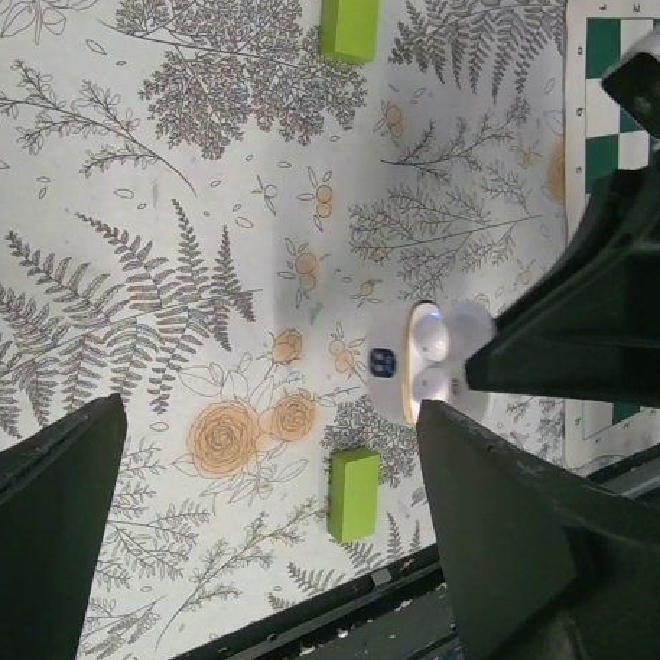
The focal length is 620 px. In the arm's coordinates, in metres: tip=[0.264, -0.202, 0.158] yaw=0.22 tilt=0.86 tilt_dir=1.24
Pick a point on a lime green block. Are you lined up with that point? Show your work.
Lime green block: at (357, 462)
Spot straight below the gripper: (100, 326)
Gap right in the image ≈ 0.135 m
Gap up in the image ≈ -0.088 m
Image right, in the arm's axes = (cos(yaw), sin(yaw)) = (cos(0.22), sin(0.22)) = (0.976, 0.218)
Image up, in the arm's axes = (-sin(yaw), cos(yaw)) = (-0.218, 0.976)
Move = gap right × image right + gap up × image up = 0.135 × (0.976, 0.218) + (-0.088) × (-0.218, 0.976) = (0.151, -0.056) m
New position = tip + move = (0.264, -0.202) + (0.151, -0.056) = (0.415, -0.258) m
Distance to move = √(0.151² + (-0.056)²) = 0.161 m
Lined up (within 0.02 m)? 0.161 ≥ 0.02, so no
